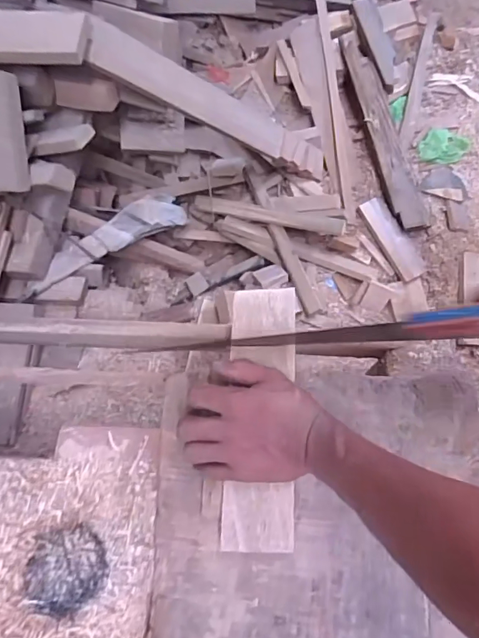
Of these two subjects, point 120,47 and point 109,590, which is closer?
point 109,590

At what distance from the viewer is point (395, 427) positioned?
0.487 metres

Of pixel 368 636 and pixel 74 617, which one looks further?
pixel 74 617

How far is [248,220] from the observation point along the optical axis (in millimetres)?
1179

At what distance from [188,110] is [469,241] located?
33.46 inches

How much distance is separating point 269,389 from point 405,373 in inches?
8.16

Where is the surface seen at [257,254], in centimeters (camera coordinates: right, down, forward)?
(6.0, -18.3, 117.4)

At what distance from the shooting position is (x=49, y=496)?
559 mm

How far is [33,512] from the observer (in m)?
0.555

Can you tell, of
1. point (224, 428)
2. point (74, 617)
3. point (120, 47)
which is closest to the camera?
point (224, 428)

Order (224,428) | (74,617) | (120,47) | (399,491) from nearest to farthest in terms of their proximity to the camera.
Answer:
(399,491) < (224,428) < (74,617) < (120,47)

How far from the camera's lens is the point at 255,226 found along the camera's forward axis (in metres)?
1.173

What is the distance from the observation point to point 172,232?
123.0cm

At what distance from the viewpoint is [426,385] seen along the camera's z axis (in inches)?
19.55

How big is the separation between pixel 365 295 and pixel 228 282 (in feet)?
1.205

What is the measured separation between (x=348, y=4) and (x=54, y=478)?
163.0cm

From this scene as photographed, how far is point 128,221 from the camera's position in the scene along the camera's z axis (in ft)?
3.538

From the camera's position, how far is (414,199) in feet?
3.886

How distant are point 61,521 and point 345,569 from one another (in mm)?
316

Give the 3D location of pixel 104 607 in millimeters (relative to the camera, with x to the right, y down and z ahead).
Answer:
(-134, 299, 522)

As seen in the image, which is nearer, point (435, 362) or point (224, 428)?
point (224, 428)

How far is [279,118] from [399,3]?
0.683 metres

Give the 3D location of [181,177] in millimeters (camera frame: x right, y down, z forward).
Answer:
(-155, -430, 1304)
